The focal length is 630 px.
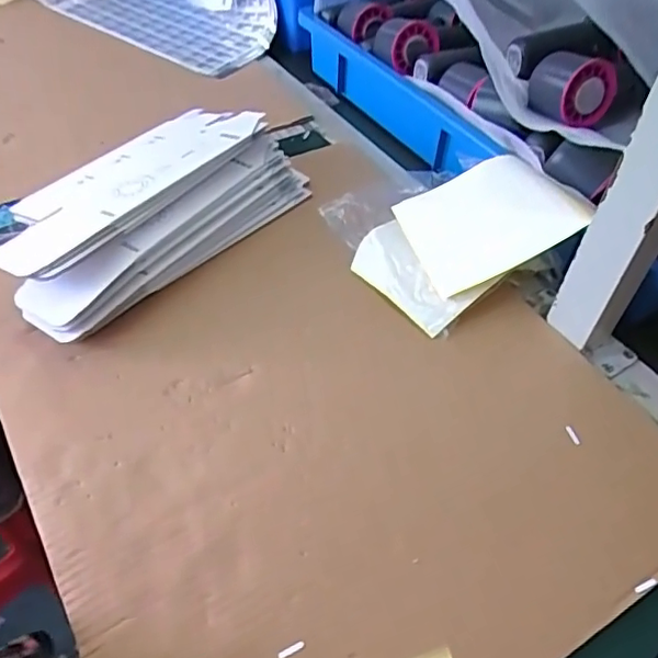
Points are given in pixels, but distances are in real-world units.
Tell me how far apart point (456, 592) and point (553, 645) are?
6.1 cm

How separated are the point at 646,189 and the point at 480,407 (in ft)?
0.618

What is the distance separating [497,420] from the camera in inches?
18.53

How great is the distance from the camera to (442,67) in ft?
2.137

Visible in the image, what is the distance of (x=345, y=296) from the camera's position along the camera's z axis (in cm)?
54.5

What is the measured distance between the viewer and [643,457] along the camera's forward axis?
1.493 feet

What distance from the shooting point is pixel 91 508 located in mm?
406

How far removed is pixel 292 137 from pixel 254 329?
0.305 m

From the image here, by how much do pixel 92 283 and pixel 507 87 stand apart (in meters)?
0.405

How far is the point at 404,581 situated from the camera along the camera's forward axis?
391mm

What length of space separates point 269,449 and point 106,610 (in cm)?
13.9

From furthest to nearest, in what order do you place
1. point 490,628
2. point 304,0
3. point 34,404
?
point 304,0, point 34,404, point 490,628

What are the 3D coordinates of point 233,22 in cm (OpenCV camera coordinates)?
(-13.5, -43.3, 88.7)

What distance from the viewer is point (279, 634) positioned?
364mm

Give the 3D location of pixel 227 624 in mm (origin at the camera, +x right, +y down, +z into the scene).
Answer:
(-59, 172, 366)

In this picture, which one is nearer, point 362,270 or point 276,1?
point 362,270

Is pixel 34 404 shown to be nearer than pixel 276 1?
Yes

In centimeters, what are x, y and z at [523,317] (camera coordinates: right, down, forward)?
(16.8, -1.0, 54.1)

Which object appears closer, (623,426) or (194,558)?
(194,558)

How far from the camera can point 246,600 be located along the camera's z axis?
0.374 metres

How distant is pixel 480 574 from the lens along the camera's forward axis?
15.65 inches

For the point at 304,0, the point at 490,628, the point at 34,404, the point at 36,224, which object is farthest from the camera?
the point at 304,0

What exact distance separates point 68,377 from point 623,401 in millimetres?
429
